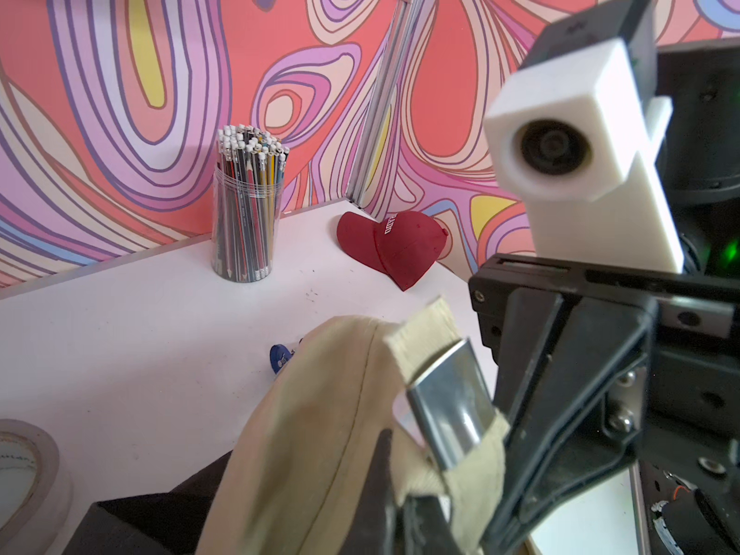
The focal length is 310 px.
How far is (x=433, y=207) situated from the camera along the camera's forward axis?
74.3 centimetres

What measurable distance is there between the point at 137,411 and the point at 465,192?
645 mm

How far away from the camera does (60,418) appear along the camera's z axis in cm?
29.7

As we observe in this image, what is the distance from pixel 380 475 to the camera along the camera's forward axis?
0.248 feet

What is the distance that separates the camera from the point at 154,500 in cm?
20.4

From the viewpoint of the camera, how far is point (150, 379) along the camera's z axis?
343mm

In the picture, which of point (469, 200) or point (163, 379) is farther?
point (469, 200)

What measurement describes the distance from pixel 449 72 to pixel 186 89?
0.48 metres

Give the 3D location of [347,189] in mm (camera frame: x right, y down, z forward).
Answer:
(-56, -221, 834)

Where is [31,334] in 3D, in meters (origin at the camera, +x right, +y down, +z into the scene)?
(-0.342, 0.053, 0.345)

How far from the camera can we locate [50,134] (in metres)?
0.35

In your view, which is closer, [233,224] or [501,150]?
[501,150]

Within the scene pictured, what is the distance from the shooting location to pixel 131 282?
426 millimetres

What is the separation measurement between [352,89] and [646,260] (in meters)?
0.68

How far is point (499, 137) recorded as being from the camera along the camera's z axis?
0.280ft

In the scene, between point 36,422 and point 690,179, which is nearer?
point 690,179

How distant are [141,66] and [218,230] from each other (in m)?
0.19
